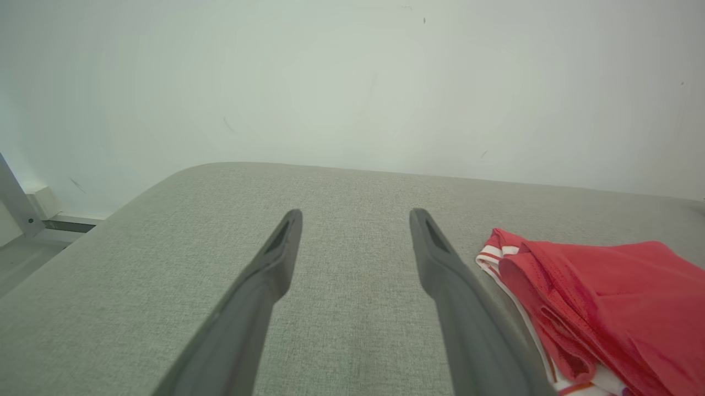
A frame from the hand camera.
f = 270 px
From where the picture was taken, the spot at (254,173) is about 43 cm away.
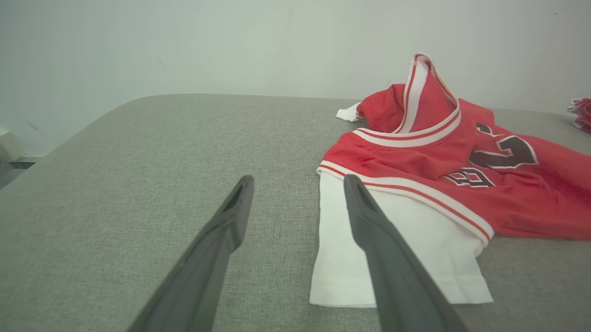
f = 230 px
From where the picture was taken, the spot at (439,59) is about 57 cm away.
